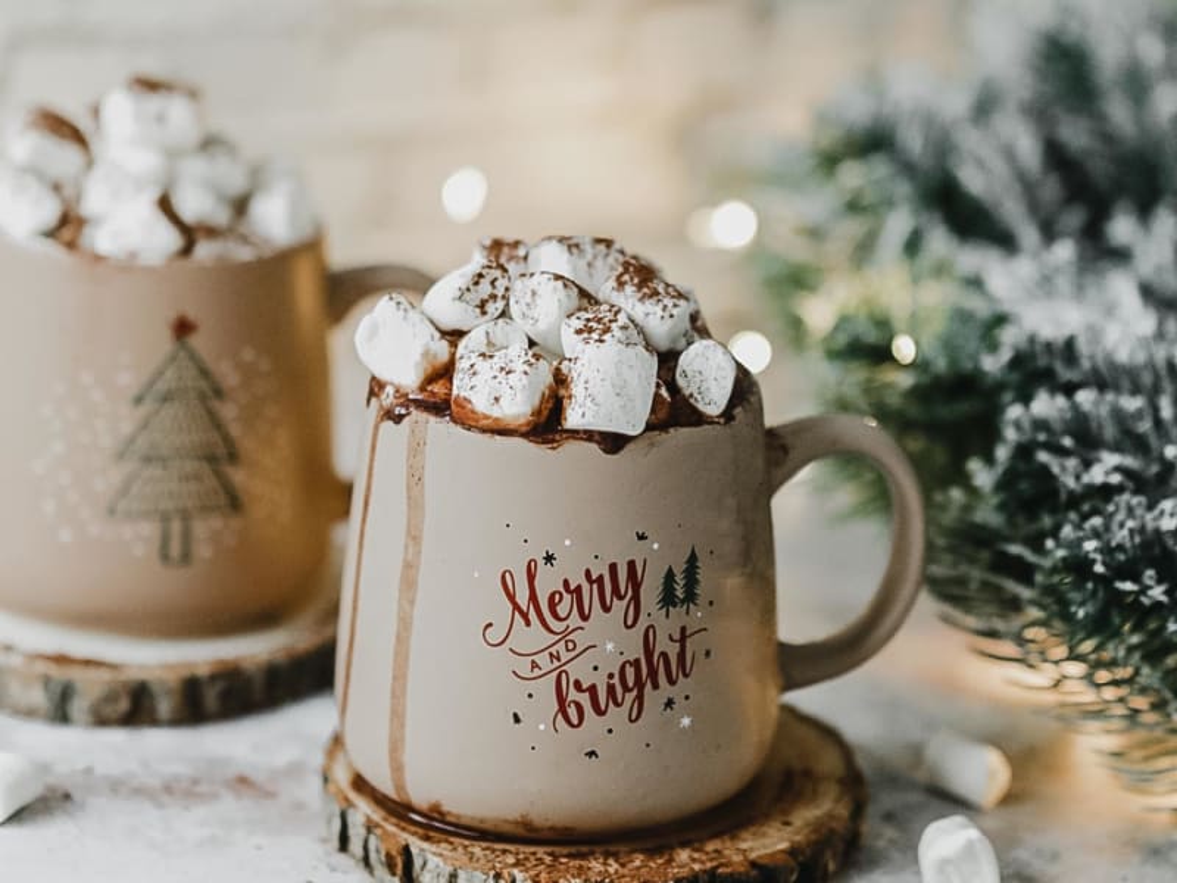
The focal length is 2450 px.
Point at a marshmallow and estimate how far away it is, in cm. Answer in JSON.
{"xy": [152, 116], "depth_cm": 60.8}
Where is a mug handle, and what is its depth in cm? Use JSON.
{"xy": [902, 552], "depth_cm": 56.5}
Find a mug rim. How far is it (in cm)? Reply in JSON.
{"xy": [581, 442], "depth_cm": 50.5}
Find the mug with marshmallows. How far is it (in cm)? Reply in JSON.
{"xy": [574, 551], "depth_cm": 50.8}
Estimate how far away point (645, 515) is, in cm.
51.0
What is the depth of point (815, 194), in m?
0.82
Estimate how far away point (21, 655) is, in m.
0.60
